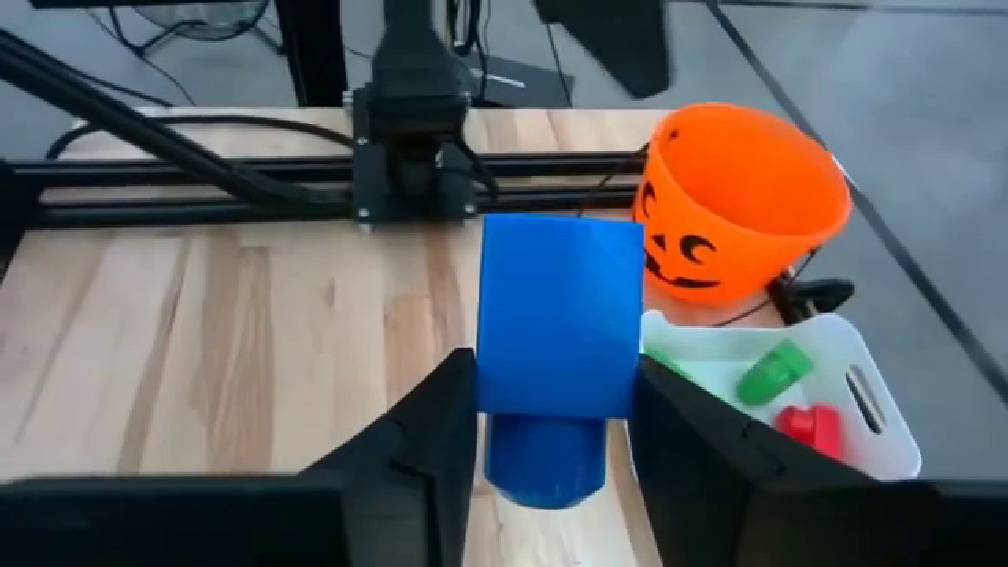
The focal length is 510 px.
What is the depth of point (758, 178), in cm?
51.9
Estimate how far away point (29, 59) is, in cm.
36.3
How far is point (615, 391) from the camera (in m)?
0.096
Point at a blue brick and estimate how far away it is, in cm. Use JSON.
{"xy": [558, 329], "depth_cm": 9.7}
